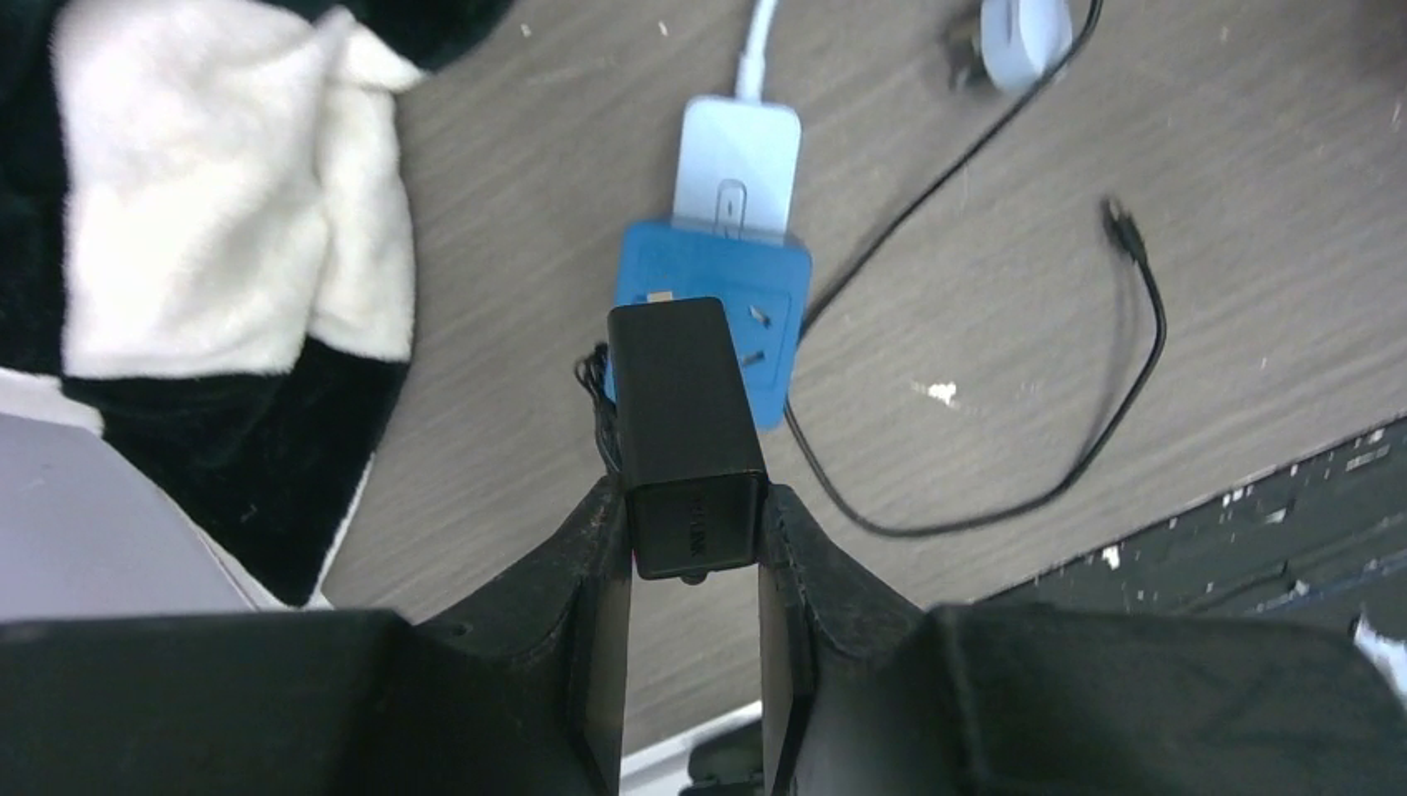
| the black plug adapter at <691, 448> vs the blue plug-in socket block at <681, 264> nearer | the black plug adapter |
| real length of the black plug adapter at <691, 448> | 6cm |
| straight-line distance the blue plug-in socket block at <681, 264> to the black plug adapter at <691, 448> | 11cm |
